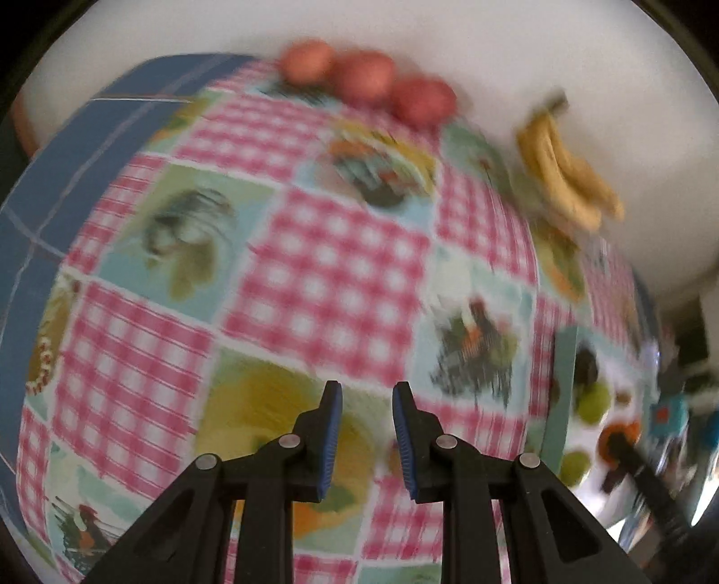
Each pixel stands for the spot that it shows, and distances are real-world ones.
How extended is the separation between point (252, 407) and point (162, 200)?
173mm

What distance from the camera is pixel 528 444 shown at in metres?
0.192

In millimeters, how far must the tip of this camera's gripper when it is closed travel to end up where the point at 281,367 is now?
56

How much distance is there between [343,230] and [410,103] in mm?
190

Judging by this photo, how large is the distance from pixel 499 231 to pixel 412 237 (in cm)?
10.7

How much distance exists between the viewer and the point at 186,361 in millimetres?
140

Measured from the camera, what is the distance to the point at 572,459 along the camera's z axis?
0.169m

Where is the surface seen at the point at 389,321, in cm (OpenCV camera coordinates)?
(1.7, 0.4, 18.7)

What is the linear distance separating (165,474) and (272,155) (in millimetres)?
250

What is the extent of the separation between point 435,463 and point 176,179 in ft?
0.833

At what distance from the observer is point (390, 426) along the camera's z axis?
0.545 feet

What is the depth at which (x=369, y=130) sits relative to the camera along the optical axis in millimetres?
241

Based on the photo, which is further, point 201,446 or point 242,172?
point 242,172

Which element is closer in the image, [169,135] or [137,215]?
[137,215]

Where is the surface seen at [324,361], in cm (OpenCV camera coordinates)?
(-2.4, 2.8, 16.7)

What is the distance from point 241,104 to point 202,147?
0.079 metres

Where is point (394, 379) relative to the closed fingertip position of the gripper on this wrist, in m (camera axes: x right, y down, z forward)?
(0.020, 0.007, 0.046)

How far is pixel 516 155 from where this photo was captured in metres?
0.237

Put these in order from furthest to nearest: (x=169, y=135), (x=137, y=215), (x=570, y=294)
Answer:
1. (x=570, y=294)
2. (x=169, y=135)
3. (x=137, y=215)

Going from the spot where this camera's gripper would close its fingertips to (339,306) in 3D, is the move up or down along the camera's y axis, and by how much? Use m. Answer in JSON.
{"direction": "up", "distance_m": 0.041}

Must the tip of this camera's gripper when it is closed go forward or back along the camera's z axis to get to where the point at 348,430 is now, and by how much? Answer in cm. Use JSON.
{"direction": "forward", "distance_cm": 2.8}

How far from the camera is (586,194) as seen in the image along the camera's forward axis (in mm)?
246

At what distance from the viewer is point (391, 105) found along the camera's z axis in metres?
0.256

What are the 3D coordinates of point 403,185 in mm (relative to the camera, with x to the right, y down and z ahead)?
(35, -117, 225)

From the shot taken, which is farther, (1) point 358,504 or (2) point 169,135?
(2) point 169,135

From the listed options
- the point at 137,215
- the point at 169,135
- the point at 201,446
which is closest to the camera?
the point at 201,446

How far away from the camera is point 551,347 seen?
230 mm
